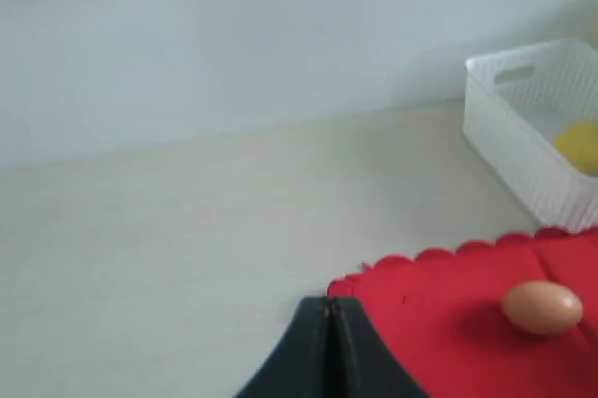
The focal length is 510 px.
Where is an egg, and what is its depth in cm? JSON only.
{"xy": [540, 306], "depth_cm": 38.1}
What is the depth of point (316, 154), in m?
0.579
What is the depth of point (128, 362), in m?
0.403
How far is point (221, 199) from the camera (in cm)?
53.2
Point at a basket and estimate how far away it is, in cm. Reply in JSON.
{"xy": [529, 92], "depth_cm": 60.2}
